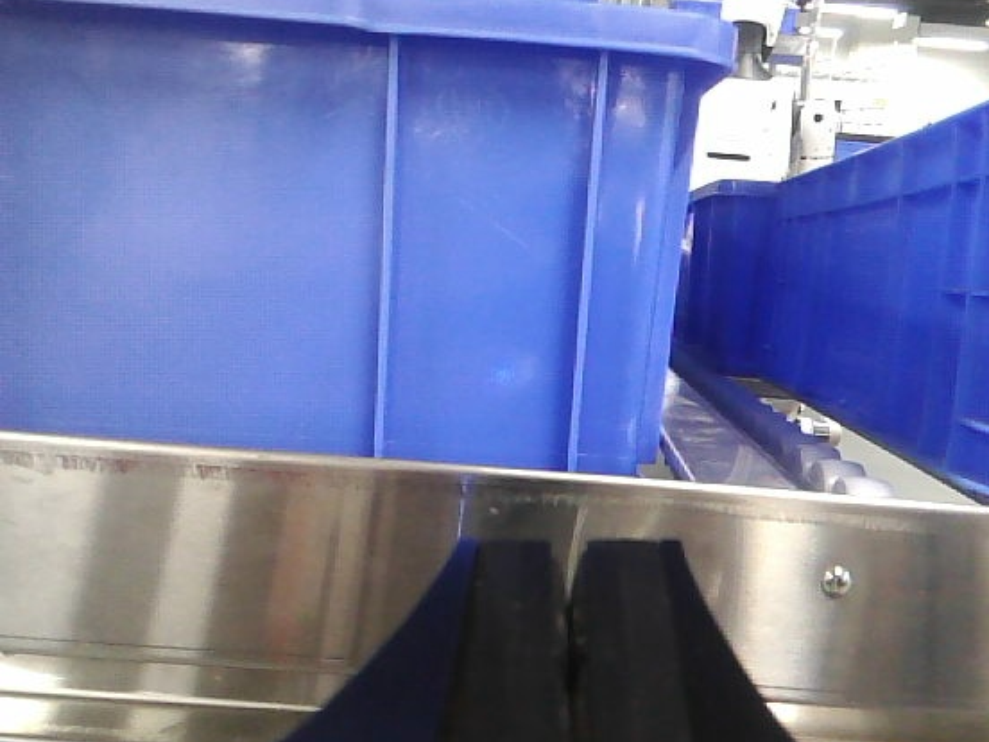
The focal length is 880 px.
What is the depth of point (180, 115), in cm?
28.7
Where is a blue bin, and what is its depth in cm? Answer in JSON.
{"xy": [954, 285], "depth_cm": 39.5}
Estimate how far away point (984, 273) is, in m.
0.372
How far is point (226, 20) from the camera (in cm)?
27.5
